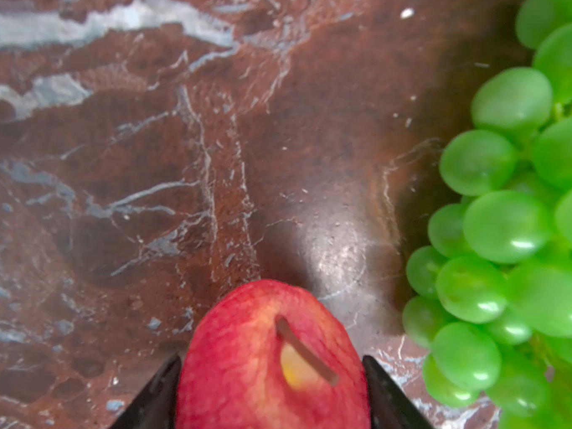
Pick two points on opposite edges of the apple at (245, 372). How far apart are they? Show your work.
True size ≈ 5.1 cm
Edges: (181, 372), (363, 372)
Apparent size = 363 - 181 = 182 px
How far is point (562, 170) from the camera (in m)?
0.070
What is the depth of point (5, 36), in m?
0.076
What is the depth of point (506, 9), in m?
0.095
